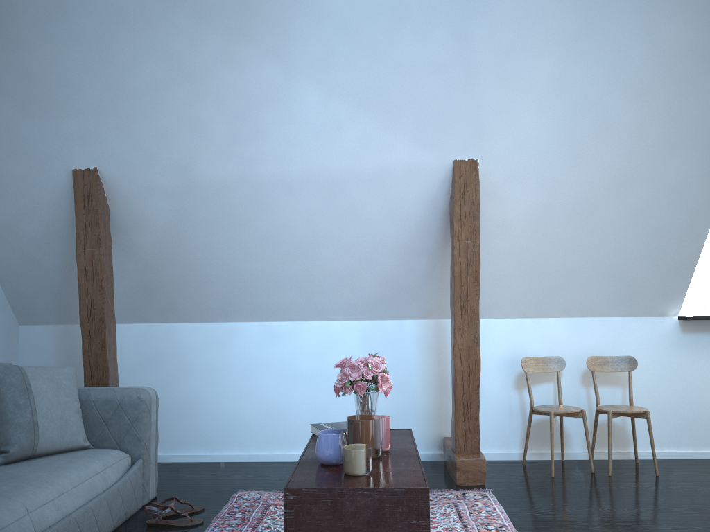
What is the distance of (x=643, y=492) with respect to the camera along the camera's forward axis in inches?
132

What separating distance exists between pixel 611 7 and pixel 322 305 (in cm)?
243

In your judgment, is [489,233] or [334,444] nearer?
[334,444]

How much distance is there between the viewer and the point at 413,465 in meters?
2.03

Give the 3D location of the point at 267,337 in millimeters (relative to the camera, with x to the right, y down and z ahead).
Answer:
(-604, 493, 4269)

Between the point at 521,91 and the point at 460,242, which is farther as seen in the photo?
the point at 460,242

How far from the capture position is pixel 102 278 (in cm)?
365

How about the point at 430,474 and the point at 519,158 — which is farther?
the point at 430,474

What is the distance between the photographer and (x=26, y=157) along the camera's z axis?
11.7 feet

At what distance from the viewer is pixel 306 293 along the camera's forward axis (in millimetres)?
4120

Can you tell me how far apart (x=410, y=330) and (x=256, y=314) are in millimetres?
1066

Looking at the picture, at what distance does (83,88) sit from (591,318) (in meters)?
3.46

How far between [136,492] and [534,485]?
2.17 meters

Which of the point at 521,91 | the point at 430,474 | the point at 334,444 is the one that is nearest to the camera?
the point at 334,444

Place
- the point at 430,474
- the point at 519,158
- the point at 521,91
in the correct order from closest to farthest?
1. the point at 521,91
2. the point at 519,158
3. the point at 430,474

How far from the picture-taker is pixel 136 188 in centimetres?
367

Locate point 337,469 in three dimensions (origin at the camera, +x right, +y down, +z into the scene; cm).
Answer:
(-6, 66, 201)

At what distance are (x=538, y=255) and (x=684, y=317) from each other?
112cm

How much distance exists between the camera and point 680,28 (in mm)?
3075

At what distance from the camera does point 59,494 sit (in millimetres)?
2483

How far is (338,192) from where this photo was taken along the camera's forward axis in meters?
3.66

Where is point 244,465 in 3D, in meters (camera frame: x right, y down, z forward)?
(-0.74, 1.33, 4.11)

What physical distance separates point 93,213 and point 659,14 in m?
3.23
